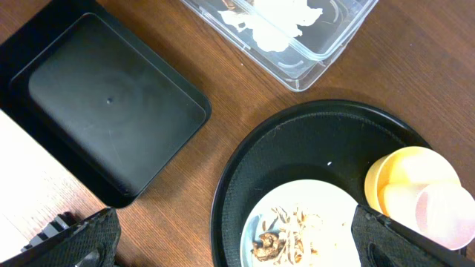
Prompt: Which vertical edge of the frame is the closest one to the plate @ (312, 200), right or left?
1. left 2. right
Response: 2

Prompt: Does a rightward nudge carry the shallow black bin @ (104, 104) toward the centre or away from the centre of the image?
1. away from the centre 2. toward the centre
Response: 2

